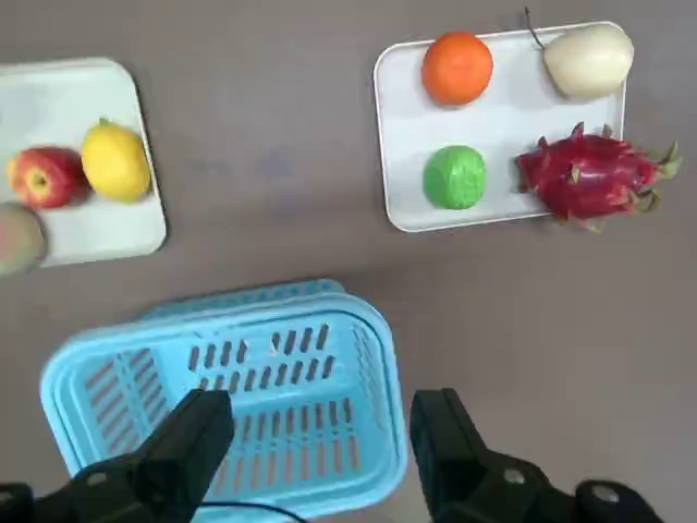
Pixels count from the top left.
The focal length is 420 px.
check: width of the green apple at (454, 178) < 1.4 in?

No

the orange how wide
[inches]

About 2.9 in

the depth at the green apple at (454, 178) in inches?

About 18.1 in

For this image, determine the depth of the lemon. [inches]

About 17.2 in

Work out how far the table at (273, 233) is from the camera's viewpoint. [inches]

About 20.8 in

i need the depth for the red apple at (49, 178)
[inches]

About 17.1 in

